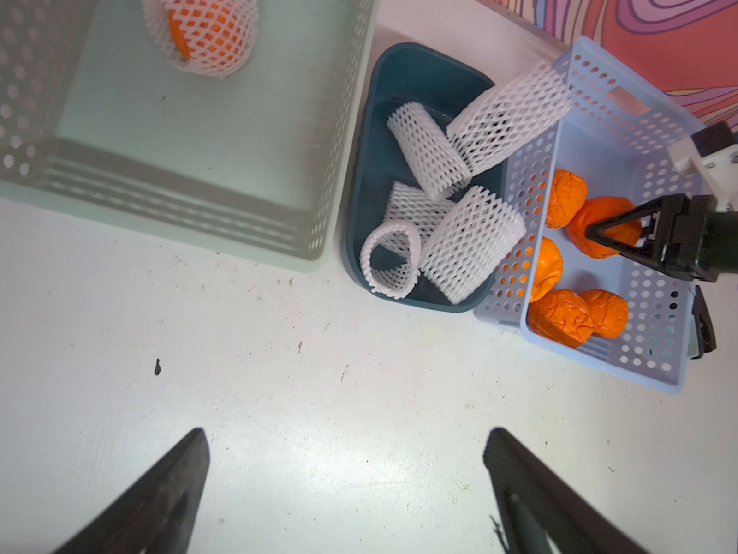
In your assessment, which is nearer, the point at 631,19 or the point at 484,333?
the point at 484,333

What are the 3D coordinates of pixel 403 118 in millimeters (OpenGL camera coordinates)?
(36, 157, -330)

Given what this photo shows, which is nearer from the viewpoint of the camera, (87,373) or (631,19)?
(87,373)

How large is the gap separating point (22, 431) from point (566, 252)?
618 millimetres

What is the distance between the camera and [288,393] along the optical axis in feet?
1.02

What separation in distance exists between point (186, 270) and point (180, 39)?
0.18 metres

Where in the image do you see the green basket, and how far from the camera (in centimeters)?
(142, 201), 27.1 centimeters

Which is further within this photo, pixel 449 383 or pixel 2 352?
pixel 449 383

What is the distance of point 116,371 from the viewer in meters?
0.26

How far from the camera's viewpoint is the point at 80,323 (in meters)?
0.25

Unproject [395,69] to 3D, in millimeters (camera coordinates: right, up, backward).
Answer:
(27, 206, -329)

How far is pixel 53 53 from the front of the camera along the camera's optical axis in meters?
0.23

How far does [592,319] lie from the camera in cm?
38.1

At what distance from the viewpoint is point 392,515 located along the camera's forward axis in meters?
0.34

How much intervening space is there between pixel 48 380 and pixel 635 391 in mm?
711

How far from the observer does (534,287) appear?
370mm

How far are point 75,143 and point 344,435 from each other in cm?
36.3

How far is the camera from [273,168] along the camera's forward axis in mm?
316
